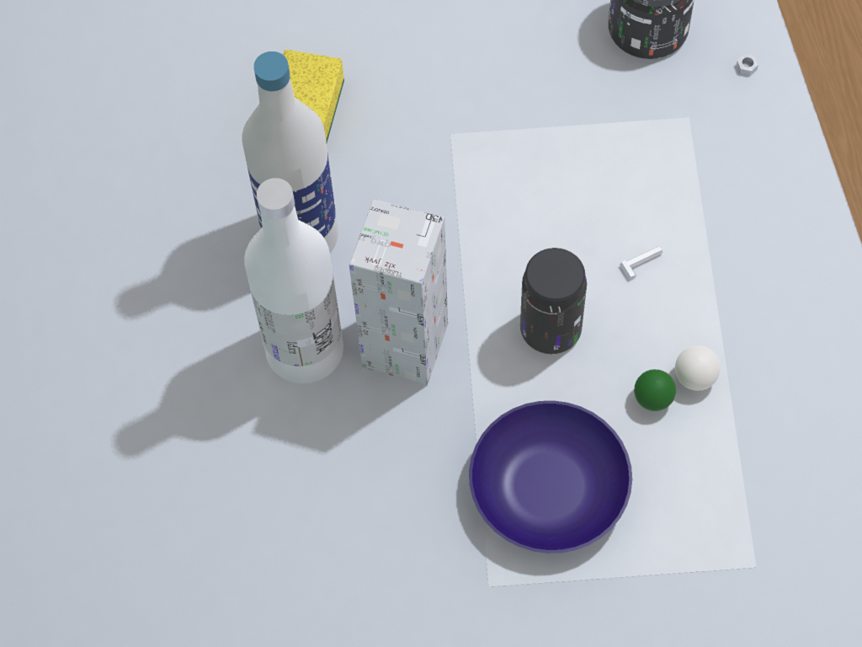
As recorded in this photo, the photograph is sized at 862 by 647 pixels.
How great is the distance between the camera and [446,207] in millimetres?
1910

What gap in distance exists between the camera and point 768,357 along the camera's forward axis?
182.9 cm

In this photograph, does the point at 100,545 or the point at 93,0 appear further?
the point at 93,0

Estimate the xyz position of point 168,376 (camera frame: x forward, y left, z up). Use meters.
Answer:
(1.835, 0.254, -0.051)

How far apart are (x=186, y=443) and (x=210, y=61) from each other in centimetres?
43.2

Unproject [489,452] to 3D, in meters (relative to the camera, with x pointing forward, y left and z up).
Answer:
(1.774, -0.055, -0.121)

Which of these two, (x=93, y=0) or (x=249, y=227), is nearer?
(x=249, y=227)

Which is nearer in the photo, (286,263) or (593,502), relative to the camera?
(286,263)

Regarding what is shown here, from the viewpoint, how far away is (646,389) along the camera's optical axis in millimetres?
1778

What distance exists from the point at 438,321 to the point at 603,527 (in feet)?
0.810

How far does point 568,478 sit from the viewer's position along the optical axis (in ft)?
5.824

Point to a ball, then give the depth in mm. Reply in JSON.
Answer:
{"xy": [655, 390], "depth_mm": 1775}

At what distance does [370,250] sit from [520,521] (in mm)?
302

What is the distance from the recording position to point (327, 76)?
6.344 feet

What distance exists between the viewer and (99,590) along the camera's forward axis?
1742 millimetres

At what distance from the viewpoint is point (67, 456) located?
70.90 inches

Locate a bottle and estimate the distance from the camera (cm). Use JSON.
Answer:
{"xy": [293, 290], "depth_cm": 165.7}

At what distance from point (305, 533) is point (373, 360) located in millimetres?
178

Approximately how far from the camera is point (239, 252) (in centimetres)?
189.3
